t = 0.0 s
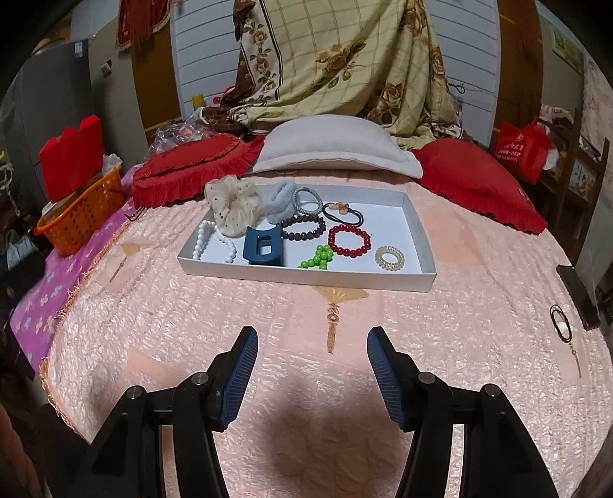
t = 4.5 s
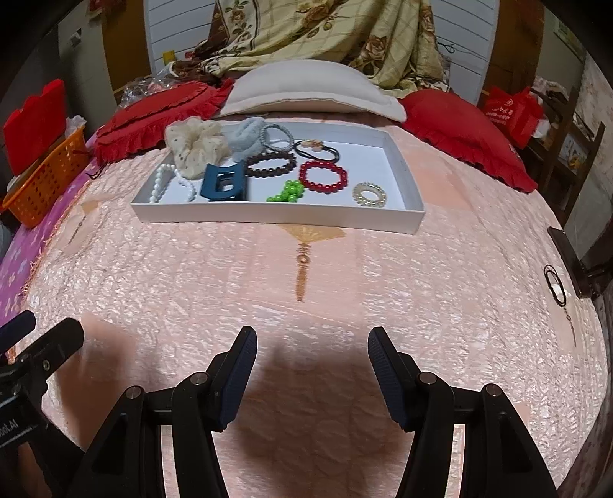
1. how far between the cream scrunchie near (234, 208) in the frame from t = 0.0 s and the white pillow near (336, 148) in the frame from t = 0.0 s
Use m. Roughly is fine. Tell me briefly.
Close to 0.26 m.
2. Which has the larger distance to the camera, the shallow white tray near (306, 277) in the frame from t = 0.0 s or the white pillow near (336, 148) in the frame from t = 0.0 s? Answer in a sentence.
I'd go with the white pillow.
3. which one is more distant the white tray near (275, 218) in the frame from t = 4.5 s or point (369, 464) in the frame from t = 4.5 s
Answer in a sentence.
My answer is the white tray near (275, 218) in the frame from t = 4.5 s.
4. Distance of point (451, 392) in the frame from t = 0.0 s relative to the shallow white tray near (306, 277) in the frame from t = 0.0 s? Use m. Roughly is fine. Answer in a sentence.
I'd say 0.22 m.
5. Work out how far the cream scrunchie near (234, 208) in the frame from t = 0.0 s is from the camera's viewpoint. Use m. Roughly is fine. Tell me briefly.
Looks like 0.36 m.
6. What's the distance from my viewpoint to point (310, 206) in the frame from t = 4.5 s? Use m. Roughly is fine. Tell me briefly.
Roughly 0.22 m from the viewpoint.
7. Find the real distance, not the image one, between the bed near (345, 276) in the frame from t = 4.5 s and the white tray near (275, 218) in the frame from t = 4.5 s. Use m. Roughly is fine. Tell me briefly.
Approximately 0.09 m.
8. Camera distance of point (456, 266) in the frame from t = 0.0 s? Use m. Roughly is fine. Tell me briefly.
About 0.30 m from the camera.
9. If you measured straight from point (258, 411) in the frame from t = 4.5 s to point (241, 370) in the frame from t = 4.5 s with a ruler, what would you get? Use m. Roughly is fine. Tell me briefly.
Around 0.08 m.
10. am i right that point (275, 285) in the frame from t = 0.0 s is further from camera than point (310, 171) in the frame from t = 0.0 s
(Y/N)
N.
